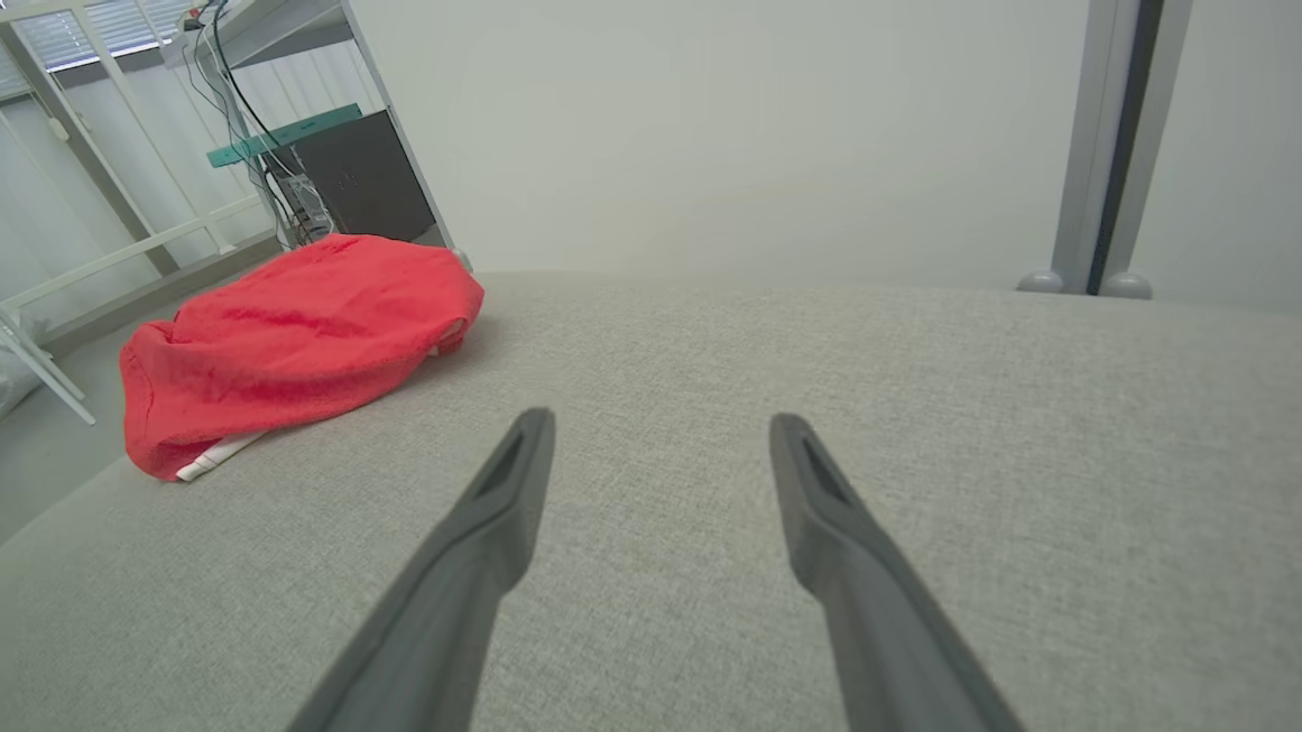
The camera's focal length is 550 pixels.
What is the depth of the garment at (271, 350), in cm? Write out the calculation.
Actual size ~ 22.9 cm
Endpoints: (126, 411), (465, 270)
Size in pixels = sqrt((465 - 126)**2 + (411 - 270)**2) = 367 px
Distance = focal length * actual size / size in pixels = 550 * 22.9 / 367 = 34.3 cm
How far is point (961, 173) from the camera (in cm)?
51.4
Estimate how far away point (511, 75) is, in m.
0.737
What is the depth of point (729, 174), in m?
0.646
